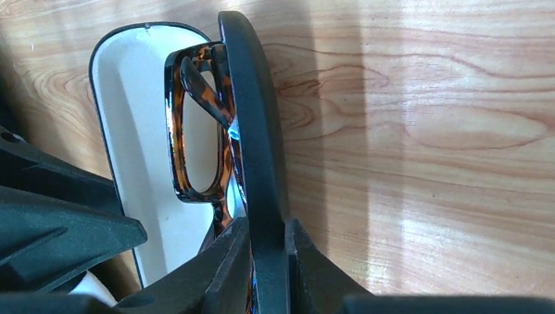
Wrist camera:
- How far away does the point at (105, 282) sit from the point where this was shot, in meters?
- ~0.406 meters
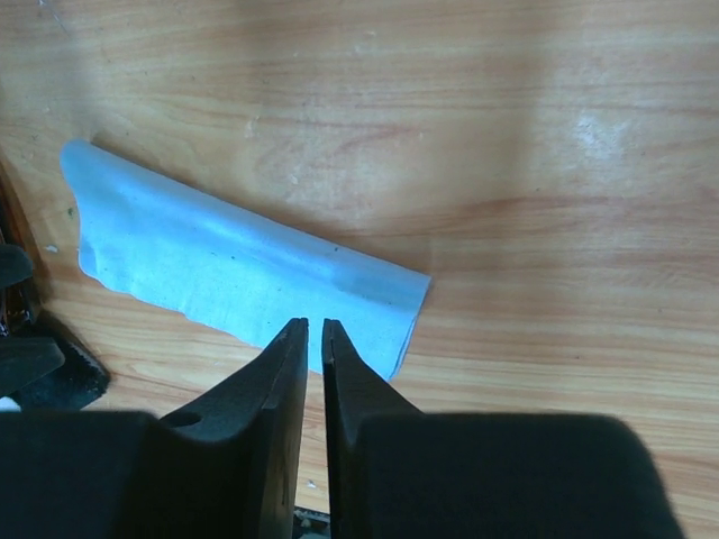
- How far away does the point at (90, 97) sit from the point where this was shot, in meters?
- ~0.170 meters
